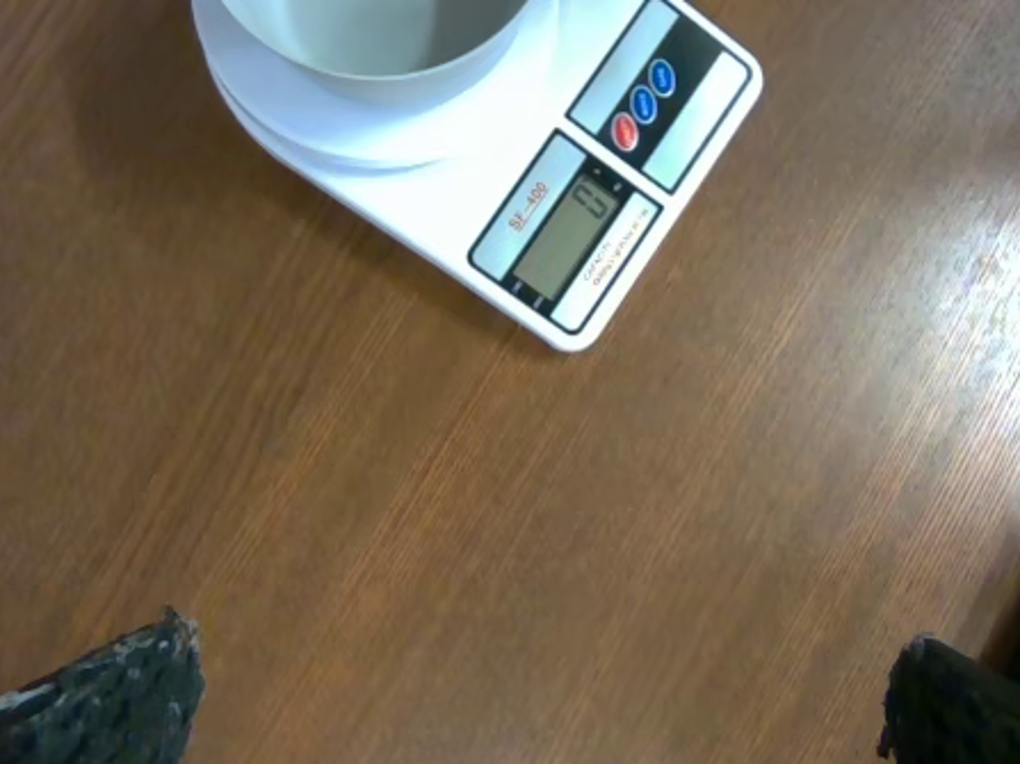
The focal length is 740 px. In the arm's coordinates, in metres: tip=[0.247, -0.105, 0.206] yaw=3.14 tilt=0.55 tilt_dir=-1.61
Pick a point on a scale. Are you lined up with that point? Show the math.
Scale: pixel (525, 179)
Spot straight below the gripper: (542, 539)
Error right in the image ≈ -0.008 m
Error up in the image ≈ 0.148 m
Image right, in the arm's axes = (cos(yaw), sin(yaw)) = (cos(3.14), sin(3.14)) = (-1.000, 0.002)
Image up, in the arm's axes = (-sin(yaw), cos(yaw)) = (-0.002, -1.000)
Move = error right × image right + error up × image up = -0.008 × (-1.000, 0.002) + 0.148 × (-0.002, -1.000) = (0.008, -0.148) m
Goal = tip + move = (0.247, -0.105) + (0.008, -0.148) = (0.255, -0.253) m
Distance to move = √(0.008² + (-0.148)²) = 0.148 m
Lined up (within 0.02 m)? 0.148 ≥ 0.02, so no
